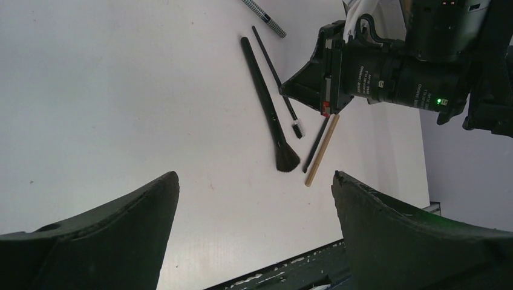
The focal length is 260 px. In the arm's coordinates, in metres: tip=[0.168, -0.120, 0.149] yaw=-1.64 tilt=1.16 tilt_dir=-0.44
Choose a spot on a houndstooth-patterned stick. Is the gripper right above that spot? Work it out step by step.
Houndstooth-patterned stick: at (264, 16)
Going straight down, the gripper lands at: (164, 180)
Offset right in the picture: about 0.130 m
Offset up in the picture: about 0.233 m
Picture right, in the arm's axes = (cos(yaw), sin(yaw)) = (cos(-1.64), sin(-1.64)) = (-0.069, -0.998)
Picture up, in the arm's axes = (-sin(yaw), cos(yaw)) = (0.998, -0.069)
Move = offset right * picture right + offset up * picture up = 0.130 * (-0.069, -0.998) + 0.233 * (0.998, -0.069) = (0.224, -0.146) m
Goal = tip + move = (0.168, -0.120) + (0.224, -0.146) = (0.392, -0.266) m
Length of the move = sqrt(0.224^2 + (-0.146)^2) = 0.267 m
Lined up (within 0.02 m)? 0.267 >= 0.02, so no
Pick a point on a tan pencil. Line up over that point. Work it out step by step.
Tan pencil: at (322, 148)
Going straight down, the gripper lands at: (164, 180)
Offset right in the picture: about 0.259 m
Offset up in the picture: about 0.053 m
Picture right, in the arm's axes = (cos(yaw), sin(yaw)) = (cos(-1.64), sin(-1.64)) = (-0.069, -0.998)
Picture up, in the arm's axes = (-sin(yaw), cos(yaw)) = (0.998, -0.069)
Move = offset right * picture right + offset up * picture up = 0.259 * (-0.069, -0.998) + 0.053 * (0.998, -0.069) = (0.035, -0.262) m
Goal = tip + move = (0.168, -0.120) + (0.035, -0.262) = (0.203, -0.382) m
Length of the move = sqrt(0.035^2 + (-0.262)^2) = 0.264 m
Lined up to begin with (within 0.02 m)? 0.264 >= 0.02, so no
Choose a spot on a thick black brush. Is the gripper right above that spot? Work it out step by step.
Thick black brush: at (266, 103)
Going straight down, the gripper lands at: (164, 180)
Offset right in the picture: about 0.132 m
Offset up in the picture: about 0.103 m
Picture right, in the arm's axes = (cos(yaw), sin(yaw)) = (cos(-1.64), sin(-1.64)) = (-0.069, -0.998)
Picture up, in the arm's axes = (-sin(yaw), cos(yaw)) = (0.998, -0.069)
Move = offset right * picture right + offset up * picture up = 0.132 * (-0.069, -0.998) + 0.103 * (0.998, -0.069) = (0.094, -0.139) m
Goal = tip + move = (0.168, -0.120) + (0.094, -0.139) = (0.262, -0.259) m
Length of the move = sqrt(0.094^2 + (-0.139)^2) = 0.168 m
Lined up (within 0.02 m)? 0.168 >= 0.02, so no
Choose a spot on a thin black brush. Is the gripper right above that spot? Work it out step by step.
Thin black brush: at (294, 124)
Going straight down, the gripper lands at: (164, 180)
Offset right in the picture: about 0.196 m
Offset up in the picture: about 0.086 m
Picture right, in the arm's axes = (cos(yaw), sin(yaw)) = (cos(-1.64), sin(-1.64)) = (-0.069, -0.998)
Picture up, in the arm's axes = (-sin(yaw), cos(yaw)) = (0.998, -0.069)
Move = offset right * picture right + offset up * picture up = 0.196 * (-0.069, -0.998) + 0.086 * (0.998, -0.069) = (0.072, -0.202) m
Goal = tip + move = (0.168, -0.120) + (0.072, -0.202) = (0.240, -0.322) m
Length of the move = sqrt(0.072^2 + (-0.202)^2) = 0.214 m
Lined up (within 0.02 m)? 0.214 >= 0.02, so no
